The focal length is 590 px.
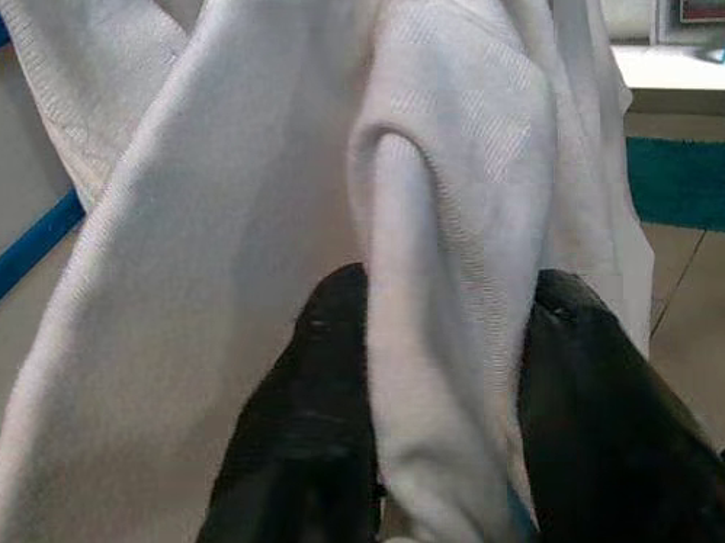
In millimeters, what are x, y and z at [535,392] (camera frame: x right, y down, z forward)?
(22, 15, 74)

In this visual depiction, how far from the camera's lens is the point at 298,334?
0.245 feet

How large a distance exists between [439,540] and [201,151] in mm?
60

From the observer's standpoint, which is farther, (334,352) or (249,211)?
(249,211)

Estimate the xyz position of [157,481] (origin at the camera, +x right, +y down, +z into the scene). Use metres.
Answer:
(-0.027, 0.027, 0.080)

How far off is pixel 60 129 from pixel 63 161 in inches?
0.40

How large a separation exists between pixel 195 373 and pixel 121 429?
1.2 centimetres

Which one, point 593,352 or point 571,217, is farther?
point 571,217

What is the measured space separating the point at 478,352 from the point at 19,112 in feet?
0.458

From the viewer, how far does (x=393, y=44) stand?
91mm

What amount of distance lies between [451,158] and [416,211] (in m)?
0.011

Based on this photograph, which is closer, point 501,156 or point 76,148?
point 501,156

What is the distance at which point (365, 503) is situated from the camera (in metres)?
0.057

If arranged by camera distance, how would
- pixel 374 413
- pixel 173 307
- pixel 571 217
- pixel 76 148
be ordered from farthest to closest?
1. pixel 76 148
2. pixel 571 217
3. pixel 173 307
4. pixel 374 413

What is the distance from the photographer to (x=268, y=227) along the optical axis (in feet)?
0.309

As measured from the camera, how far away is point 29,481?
0.070m

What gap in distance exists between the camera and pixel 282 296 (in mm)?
95

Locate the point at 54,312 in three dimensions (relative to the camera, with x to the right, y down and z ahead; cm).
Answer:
(-3.7, 0.5, 7.3)

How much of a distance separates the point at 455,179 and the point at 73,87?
0.119 metres

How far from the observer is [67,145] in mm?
158

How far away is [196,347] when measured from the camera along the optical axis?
84 millimetres

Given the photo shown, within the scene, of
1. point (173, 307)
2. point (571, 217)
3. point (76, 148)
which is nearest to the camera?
point (173, 307)

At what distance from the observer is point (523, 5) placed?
124 mm
